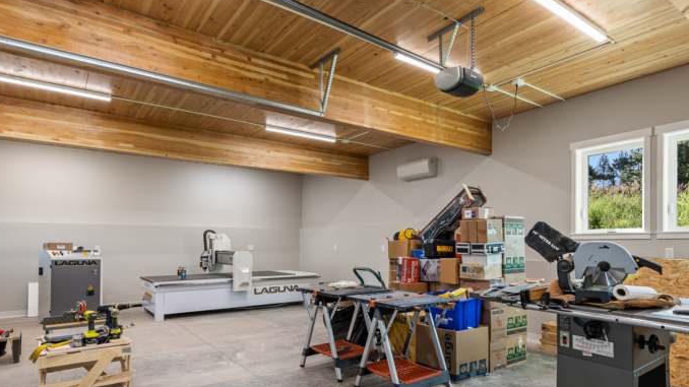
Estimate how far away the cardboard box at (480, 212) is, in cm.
446.1
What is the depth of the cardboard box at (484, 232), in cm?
437.5
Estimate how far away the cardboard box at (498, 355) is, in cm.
443.4
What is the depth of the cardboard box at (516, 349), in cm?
468.8
